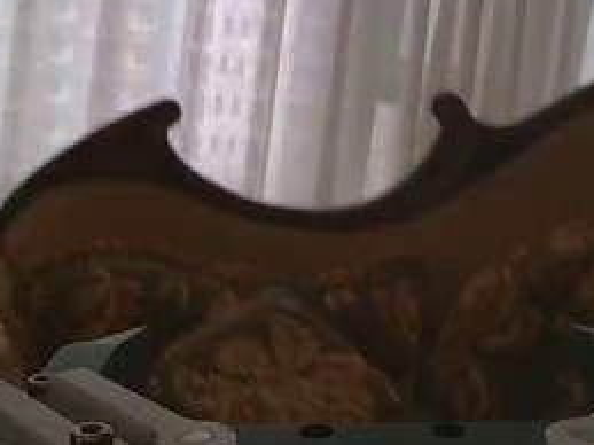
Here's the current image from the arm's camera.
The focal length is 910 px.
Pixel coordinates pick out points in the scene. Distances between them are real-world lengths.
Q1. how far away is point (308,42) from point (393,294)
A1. Estimated: 0.91 metres.

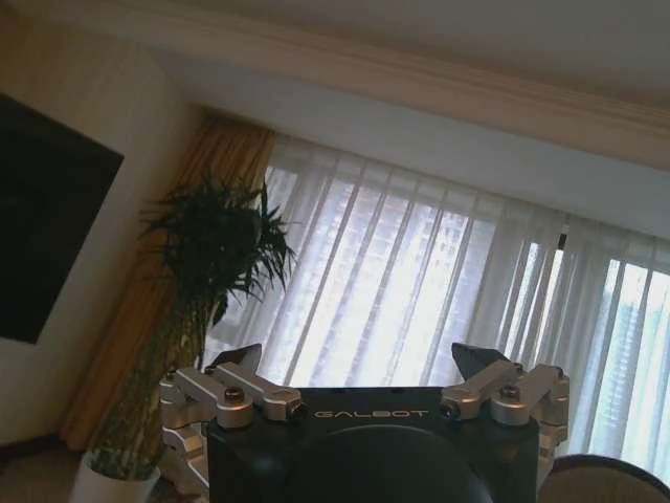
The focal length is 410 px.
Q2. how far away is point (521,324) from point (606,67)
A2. Estimated: 1.43 metres.

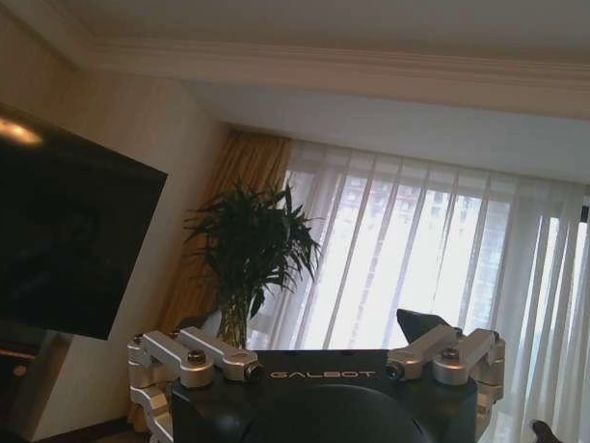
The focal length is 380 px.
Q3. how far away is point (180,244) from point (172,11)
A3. Estimated: 1.46 metres.

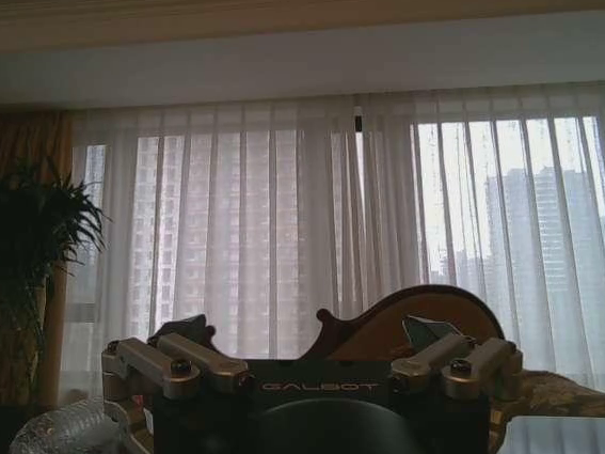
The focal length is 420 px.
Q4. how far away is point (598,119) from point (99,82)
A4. Estimated: 3.05 metres.

